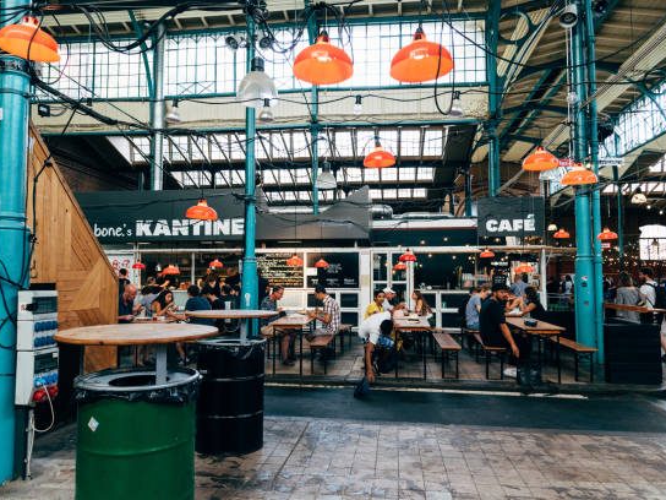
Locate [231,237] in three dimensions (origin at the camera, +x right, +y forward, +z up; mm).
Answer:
(-3268, 13861, 419)

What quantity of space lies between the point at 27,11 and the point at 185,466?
4142 millimetres

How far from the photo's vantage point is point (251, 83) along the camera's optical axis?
5.10 meters

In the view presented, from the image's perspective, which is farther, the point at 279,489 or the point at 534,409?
the point at 534,409

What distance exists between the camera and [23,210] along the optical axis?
3.99m

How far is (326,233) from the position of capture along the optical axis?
14.1 m

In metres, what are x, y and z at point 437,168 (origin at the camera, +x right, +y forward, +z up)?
(4.77, 19.69, 3.72)

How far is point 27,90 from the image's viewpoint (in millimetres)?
4025

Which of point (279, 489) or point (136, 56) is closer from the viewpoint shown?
point (279, 489)

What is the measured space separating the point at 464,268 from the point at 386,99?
7.39m

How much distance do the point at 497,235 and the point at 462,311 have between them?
275 centimetres

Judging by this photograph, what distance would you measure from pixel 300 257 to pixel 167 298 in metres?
5.84

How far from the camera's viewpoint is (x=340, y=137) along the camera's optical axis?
56.6 ft

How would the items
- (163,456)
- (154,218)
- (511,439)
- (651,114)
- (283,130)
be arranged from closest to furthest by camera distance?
(163,456)
(511,439)
(154,218)
(283,130)
(651,114)

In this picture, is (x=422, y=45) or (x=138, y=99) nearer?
(x=422, y=45)

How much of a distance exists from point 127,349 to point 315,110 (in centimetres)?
1006

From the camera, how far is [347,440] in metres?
4.93

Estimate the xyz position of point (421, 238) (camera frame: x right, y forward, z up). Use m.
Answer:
(3.59, 17.48, 0.48)

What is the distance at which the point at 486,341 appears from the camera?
803 centimetres

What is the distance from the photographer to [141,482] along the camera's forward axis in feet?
9.14

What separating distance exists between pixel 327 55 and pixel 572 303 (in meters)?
15.5

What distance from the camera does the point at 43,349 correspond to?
12.5ft

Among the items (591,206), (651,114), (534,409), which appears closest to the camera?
(534,409)
